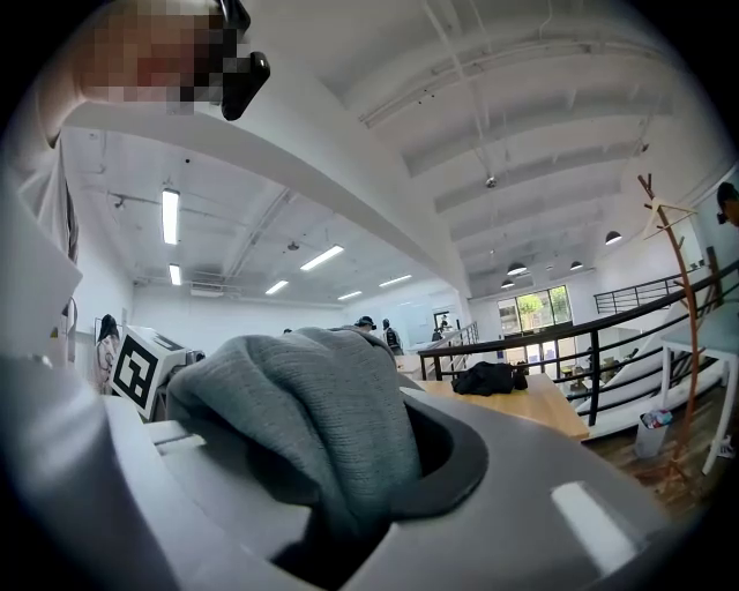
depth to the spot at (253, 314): 17.2 feet
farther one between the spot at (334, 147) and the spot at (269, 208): the spot at (269, 208)
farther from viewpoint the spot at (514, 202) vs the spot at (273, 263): the spot at (273, 263)
